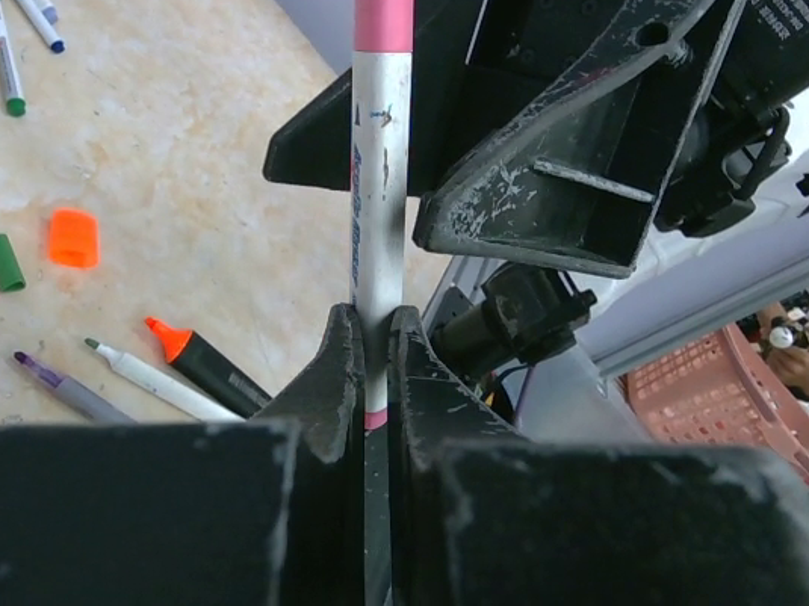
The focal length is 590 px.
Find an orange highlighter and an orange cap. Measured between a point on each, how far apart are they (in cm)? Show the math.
Orange highlighter: at (194, 357), depth ≈ 35.3 cm
Orange cap: at (73, 231), depth ≈ 34.3 cm
Difference across the image ≈ 10.1 cm
Depth difference = 35.3 - 34.3 = 1.0 cm
Distance = √(difference across the image² + depth difference²) = √(10.1² + 1.0²) = 10.1 cm
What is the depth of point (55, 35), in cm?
42.3
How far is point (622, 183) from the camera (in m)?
0.167
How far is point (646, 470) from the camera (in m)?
0.033
